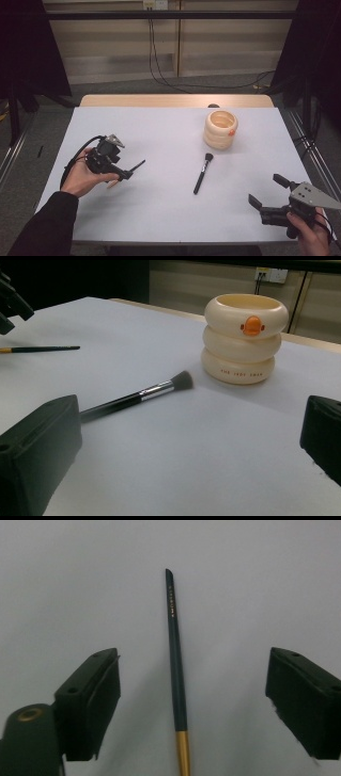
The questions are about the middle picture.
[request] Estimate the cream ringed holder at column 246, row 337's real width, not how big it looks in the image. Report lengths in cm. Return JSON.
[reply] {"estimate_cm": 10}
